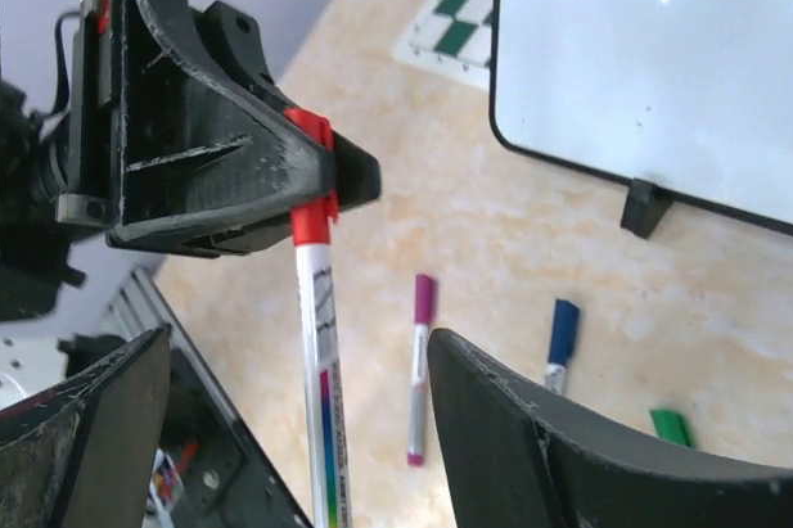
gripper lateral delta to the whiteboard @ (676,72) (meters): 0.193 right
the whiteboard @ (676,72) z-depth (meters): 0.286
